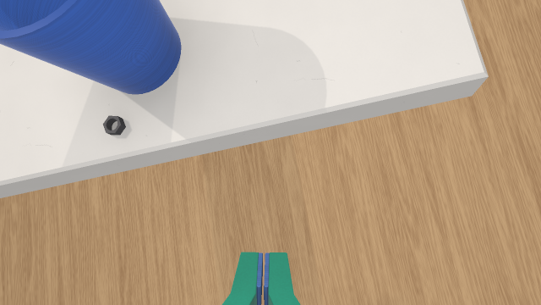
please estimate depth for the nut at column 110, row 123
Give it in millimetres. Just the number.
211
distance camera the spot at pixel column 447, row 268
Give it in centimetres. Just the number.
86.3
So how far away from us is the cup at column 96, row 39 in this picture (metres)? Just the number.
0.150
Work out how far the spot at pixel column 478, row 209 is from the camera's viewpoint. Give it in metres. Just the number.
0.876
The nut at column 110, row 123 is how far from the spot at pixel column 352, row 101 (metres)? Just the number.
0.131
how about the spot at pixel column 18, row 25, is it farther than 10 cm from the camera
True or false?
True.
